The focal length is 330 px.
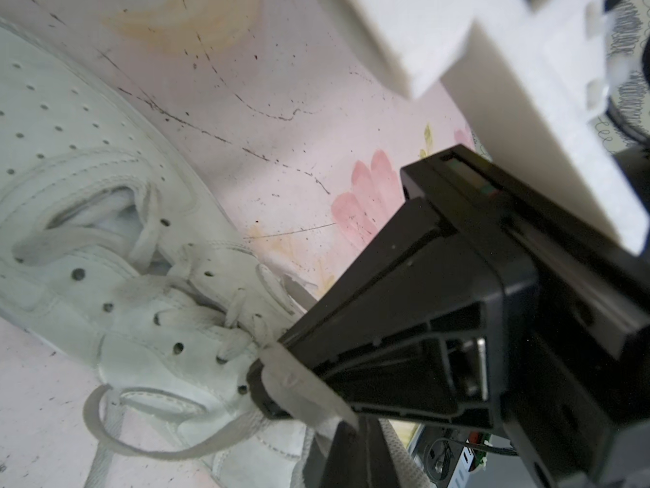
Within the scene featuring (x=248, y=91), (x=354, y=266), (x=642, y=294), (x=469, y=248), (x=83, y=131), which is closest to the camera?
(x=642, y=294)

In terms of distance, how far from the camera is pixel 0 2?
166mm

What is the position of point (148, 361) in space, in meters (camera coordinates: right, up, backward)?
(-0.062, -0.039, -0.122)

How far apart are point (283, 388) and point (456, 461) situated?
0.375 m

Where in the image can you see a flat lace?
(302, 388)

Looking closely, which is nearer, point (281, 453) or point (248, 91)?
point (281, 453)

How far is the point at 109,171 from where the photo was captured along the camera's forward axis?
128 mm

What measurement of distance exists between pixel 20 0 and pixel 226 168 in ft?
0.368

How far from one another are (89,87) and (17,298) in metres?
0.081

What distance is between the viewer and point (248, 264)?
0.548 feet

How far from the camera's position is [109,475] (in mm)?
177

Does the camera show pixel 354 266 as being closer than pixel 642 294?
No

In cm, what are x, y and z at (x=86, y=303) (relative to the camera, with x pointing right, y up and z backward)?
(-7.8, -1.9, -11.7)

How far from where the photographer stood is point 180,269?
0.130 meters

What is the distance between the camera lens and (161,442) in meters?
0.192

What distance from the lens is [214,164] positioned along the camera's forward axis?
22.3cm

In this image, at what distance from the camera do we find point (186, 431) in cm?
12.9

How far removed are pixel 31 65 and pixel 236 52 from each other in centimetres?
13.4
